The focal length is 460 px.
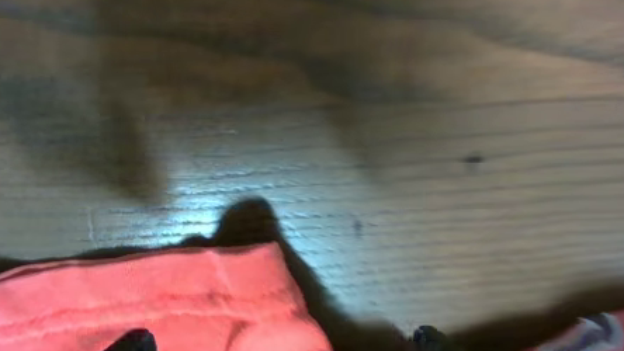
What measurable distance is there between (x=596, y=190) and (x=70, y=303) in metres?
0.16

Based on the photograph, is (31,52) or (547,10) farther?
(547,10)

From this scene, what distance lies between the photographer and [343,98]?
0.12 m

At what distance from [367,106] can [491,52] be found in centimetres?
3.6

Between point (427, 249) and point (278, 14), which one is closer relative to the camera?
point (278, 14)

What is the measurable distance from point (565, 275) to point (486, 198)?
0.144ft

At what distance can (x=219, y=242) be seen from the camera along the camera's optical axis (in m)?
0.13

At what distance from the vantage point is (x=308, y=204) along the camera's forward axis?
0.13 metres

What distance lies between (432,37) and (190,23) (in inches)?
2.41

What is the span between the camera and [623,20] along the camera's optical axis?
0.427ft

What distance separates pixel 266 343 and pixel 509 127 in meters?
0.09

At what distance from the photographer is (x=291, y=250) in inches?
5.16

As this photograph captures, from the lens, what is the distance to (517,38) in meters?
0.13

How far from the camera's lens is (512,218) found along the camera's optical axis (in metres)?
0.14

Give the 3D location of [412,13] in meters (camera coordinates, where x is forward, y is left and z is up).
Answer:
(0.118, -0.025, 0.041)

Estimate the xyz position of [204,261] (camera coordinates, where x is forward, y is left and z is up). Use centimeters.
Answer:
(12.1, 2.9, -2.3)

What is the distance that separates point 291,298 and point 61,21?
3.53 inches

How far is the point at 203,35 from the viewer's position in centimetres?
10.9

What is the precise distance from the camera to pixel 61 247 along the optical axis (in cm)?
11.7

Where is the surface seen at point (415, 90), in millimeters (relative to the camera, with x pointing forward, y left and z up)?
(124, -27, 23)
